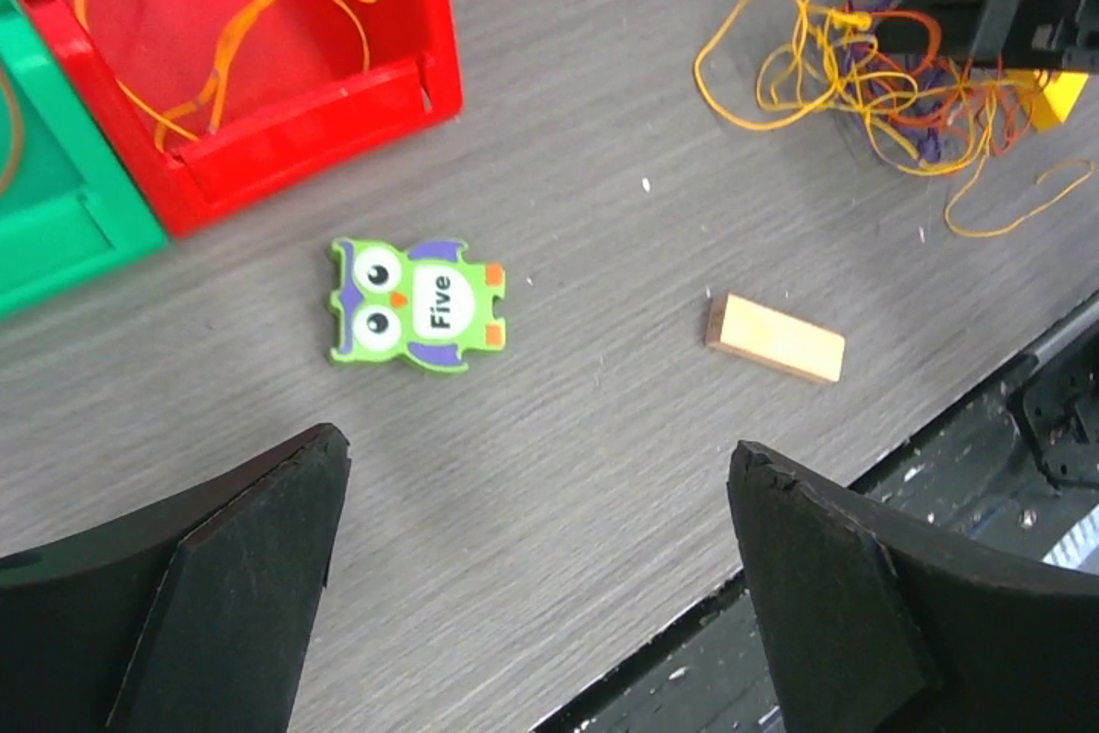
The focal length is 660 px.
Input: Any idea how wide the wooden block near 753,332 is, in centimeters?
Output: Looks like 2.7cm.
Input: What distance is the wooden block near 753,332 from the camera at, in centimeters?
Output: It's about 32.4cm away.
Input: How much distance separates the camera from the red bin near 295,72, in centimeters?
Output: About 26.9cm.
